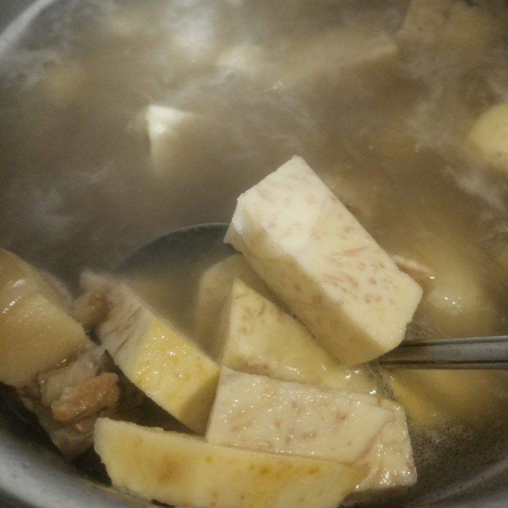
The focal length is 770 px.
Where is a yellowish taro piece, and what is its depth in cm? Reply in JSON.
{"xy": [322, 263], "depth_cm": 17.0}
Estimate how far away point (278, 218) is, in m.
0.176
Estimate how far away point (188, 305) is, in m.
0.190
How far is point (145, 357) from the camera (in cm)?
15.5
